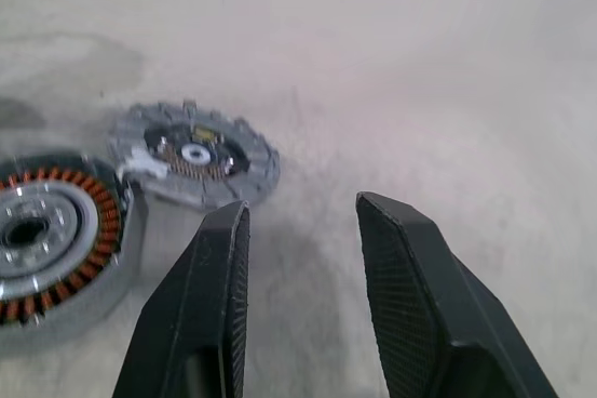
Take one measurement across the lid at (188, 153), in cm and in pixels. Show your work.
Actual size ~ 8.0 cm
Endpoints: (114, 127), (275, 183)
Size in the image = sqrt((275 - 114)**2 + (183 - 127)**2) = 170 px
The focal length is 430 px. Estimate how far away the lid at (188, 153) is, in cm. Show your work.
Distance = focal length * actual size / size in the image = 430 * 8.0 / 170 = 20.2 cm
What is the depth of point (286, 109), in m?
0.26
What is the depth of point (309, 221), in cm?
20.2
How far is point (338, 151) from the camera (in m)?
0.24
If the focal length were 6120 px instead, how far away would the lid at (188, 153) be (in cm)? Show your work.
Distance = focal length * actual size / size in the image = 6120 * 8.0 / 170 = 288.0 cm
